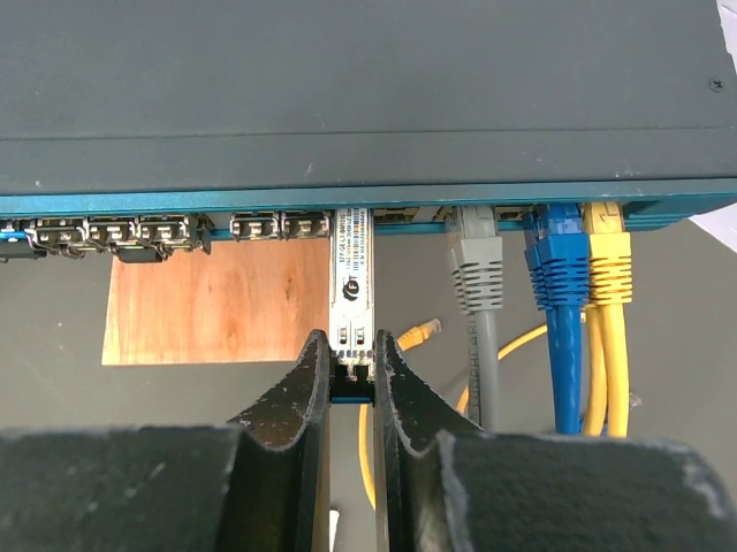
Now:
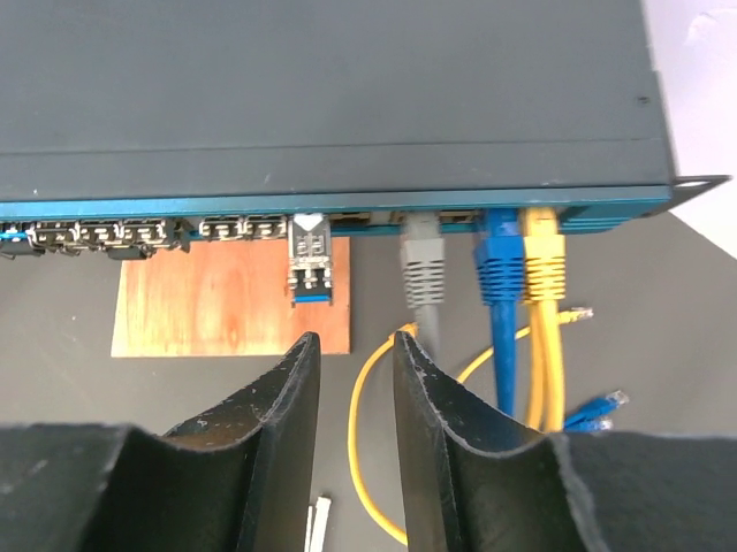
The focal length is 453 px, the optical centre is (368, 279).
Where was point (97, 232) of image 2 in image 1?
[109, 231]
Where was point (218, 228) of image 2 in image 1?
[250, 225]
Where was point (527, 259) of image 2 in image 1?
[593, 259]
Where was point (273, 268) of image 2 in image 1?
[274, 269]
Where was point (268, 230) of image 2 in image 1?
[308, 228]
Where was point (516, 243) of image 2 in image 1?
[581, 241]
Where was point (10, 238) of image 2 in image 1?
[6, 238]
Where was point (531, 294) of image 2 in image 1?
[596, 298]
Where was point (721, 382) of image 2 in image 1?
[732, 382]
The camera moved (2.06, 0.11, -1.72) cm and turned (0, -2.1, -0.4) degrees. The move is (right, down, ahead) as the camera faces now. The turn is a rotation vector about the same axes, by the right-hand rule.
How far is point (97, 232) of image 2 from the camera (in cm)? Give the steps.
In image 1: (109, 231)
Lens distortion: small
With the camera's turn undone = (109, 231) rotated by (0, 2.1, 0.4) degrees = (131, 230)
Disparity in x = 131 − 97 = 34 px
Pixels from centre = 131 − 368 = -237 px
Depth = (focal length × move right − pixels from centre × move ahead) ÷ disparity = (453 × 2.06 − (-237) × (-1.72)) ÷ 34 = (933.18 − 407.64) ÷ 34 = 525.54 ÷ 34 = 15.5 cm
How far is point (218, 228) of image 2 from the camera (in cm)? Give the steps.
In image 1: (250, 225)
Lens distortion: small
With the camera's turn undone = (250, 225) rotated by (0, 2.1, 0.4) degrees = (268, 225)
Disparity in x = 268 − 218 = 50 px
Pixels from centre = 268 − 368 = -100 px
Depth = (focal length × move right − pixels from centre × move ahead) ÷ disparity = (453 × 2.06 − (-100) × (-1.72)) ÷ 50 = (933.18 − 172) ÷ 50 = 761.18 ÷ 50 = 15.2 cm
